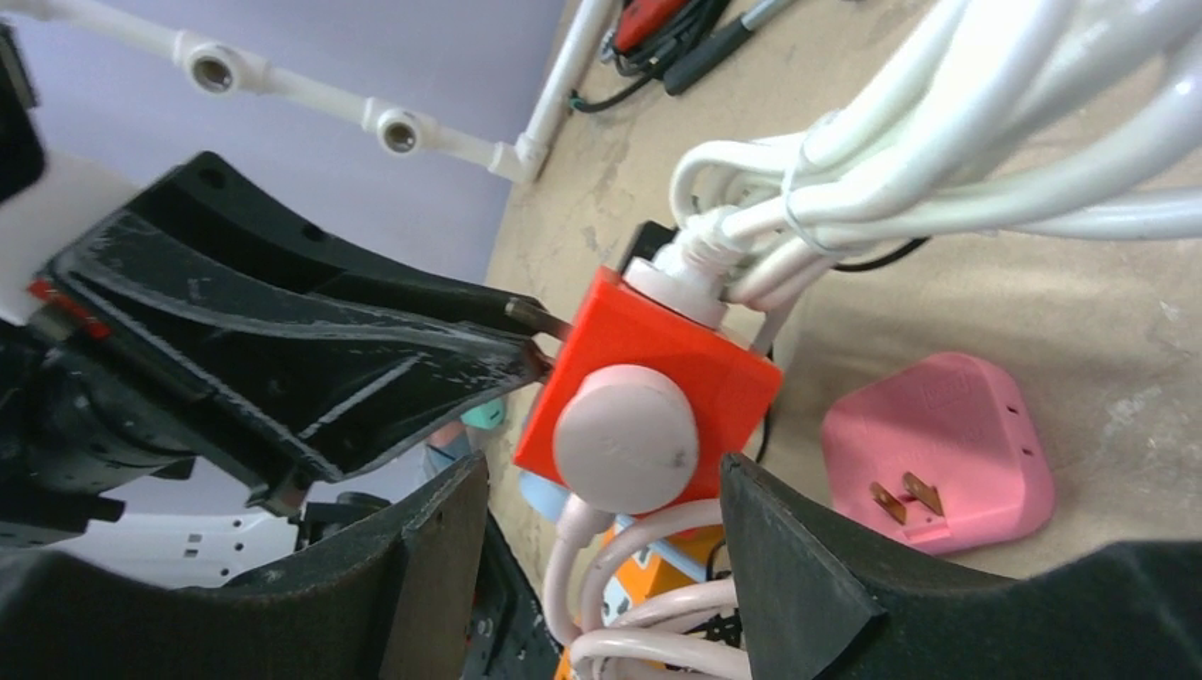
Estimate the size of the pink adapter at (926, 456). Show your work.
True size: about 6.4 cm
Opposite edges: (829, 476), (1035, 434)
Apparent size = sqrt((1035 - 829)^2 + (476 - 434)^2) = 210 px
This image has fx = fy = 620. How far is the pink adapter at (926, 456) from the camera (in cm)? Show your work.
Distance = focal length * true size / apparent size = 620 * 6.4 / 210 = 18.9 cm
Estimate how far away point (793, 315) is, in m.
0.276
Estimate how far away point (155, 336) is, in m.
0.167
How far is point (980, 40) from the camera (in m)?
0.081
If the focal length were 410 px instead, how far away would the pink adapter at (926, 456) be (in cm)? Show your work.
Distance = focal length * true size / apparent size = 410 * 6.4 / 210 = 12.5 cm
